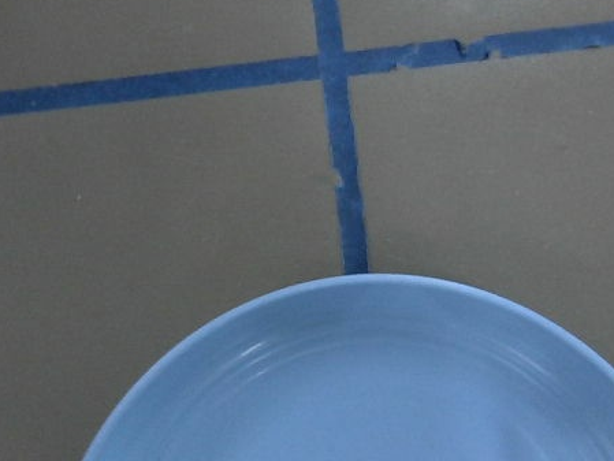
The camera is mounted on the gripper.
(1) I'd like the distance from the camera to the spot at pixel x=133, y=222. Roughly is fine.
Solution: 10 in
(2) The spot at pixel x=447, y=194 — depth? Roughly is fine.
Solution: 10 in
(3) depth of the spot at pixel x=272, y=17
Roughly is fine.
Solution: 10 in
(4) Compute the norm of the vector from the spot at pixel x=447, y=194 to the spot at pixel x=133, y=222. Roughly is fine.
Solution: 5 in
(5) What depth would a depth sensor at the camera report for the spot at pixel x=294, y=398? Roughly is fine.
Solution: 9 in
(6) What is the depth value of the spot at pixel x=484, y=44? Roughly is fine.
Solution: 10 in
(7) In this picture, how far from the camera is the spot at pixel x=48, y=183? Roughly is fine.
Solution: 10 in
(8) How far does the spot at pixel x=609, y=17 lie from the point of view of this shot? Roughly is fine.
Solution: 10 in
